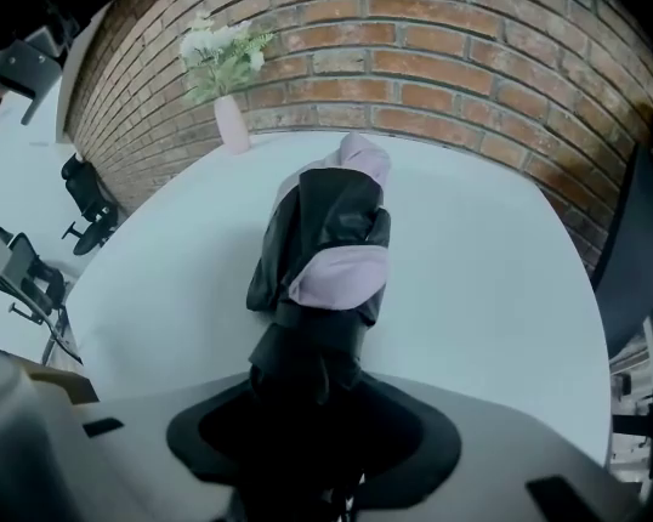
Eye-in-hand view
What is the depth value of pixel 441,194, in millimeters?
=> about 228 mm
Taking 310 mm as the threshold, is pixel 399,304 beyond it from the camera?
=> no
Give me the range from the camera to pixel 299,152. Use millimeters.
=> about 326 mm
